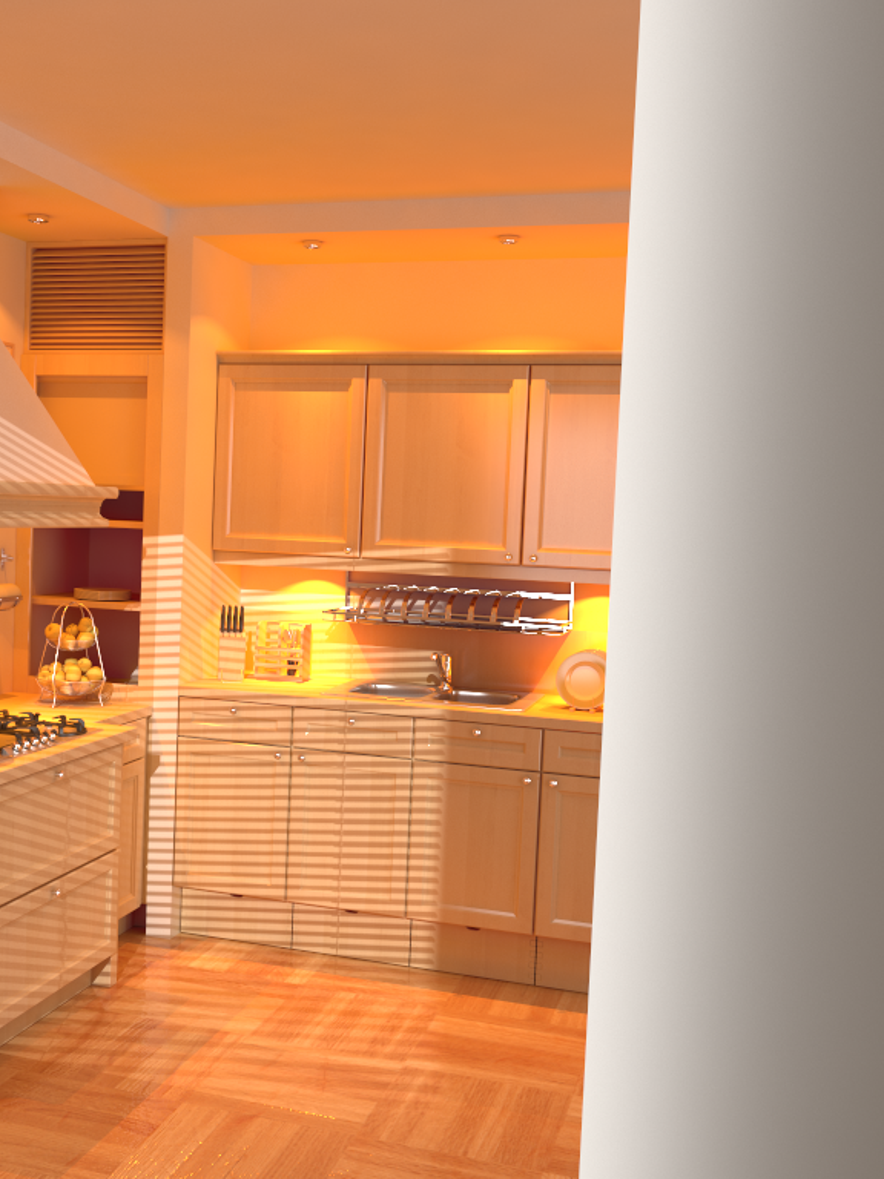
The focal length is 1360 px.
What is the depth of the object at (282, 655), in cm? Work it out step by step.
Edges: (282, 621), (282, 679)
Actual span: about 22.6 cm
Apparent span = 679 - 621 = 58 px
Depth = focal length * actual span / apparent span = 1360 * 22.6 / 58 = 529.9 cm
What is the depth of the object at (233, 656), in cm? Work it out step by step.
Edges: (232, 631), (230, 681)
Actual span: about 19.3 cm
Apparent span = sqrt((232 - 230)^2 + (681 - 631)^2) = 50 px
Depth = focal length * actual span / apparent span = 1360 * 19.3 / 50 = 525.0 cm
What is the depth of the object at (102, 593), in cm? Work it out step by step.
Edges: (73, 593), (131, 596)
Actual span: about 22.6 cm
Apparent span = sqrt((131 - 73)^2 + (596 - 593)^2) = 58 px
Depth = focal length * actual span / apparent span = 1360 * 22.6 / 58 = 529.9 cm
